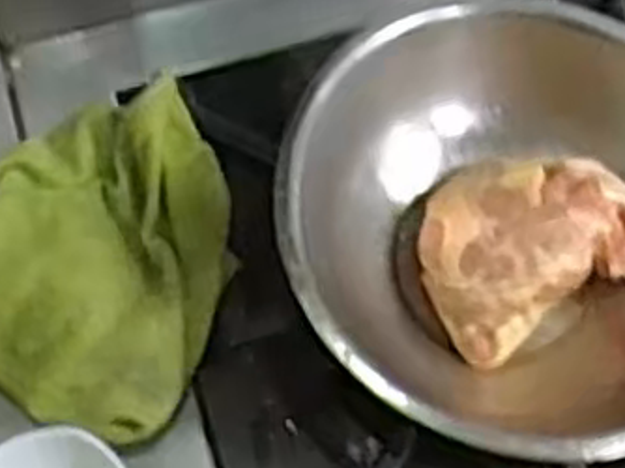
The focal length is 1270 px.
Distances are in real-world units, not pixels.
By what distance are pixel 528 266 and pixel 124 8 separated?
255 mm

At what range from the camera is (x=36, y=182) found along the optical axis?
61.4 cm

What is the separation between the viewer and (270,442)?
0.588m

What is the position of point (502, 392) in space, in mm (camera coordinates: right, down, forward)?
(88, 73, 601)

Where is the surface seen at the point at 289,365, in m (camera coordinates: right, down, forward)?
(-0.011, 0.063, 0.612)

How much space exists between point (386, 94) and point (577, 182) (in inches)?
3.75

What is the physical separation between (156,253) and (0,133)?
12.7cm

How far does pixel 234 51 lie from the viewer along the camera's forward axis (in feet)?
2.220

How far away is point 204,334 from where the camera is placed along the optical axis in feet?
1.934

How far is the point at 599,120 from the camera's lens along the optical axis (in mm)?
602

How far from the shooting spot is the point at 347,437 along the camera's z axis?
0.608m

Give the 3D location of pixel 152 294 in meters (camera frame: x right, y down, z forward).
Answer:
(-0.075, 0.028, 0.590)

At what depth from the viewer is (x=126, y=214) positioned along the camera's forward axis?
0.608 meters

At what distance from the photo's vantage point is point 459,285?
1.908 ft

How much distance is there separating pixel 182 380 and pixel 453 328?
0.126 m

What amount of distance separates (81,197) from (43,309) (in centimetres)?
7.0

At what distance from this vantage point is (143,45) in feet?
2.204

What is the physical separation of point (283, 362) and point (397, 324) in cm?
6.4
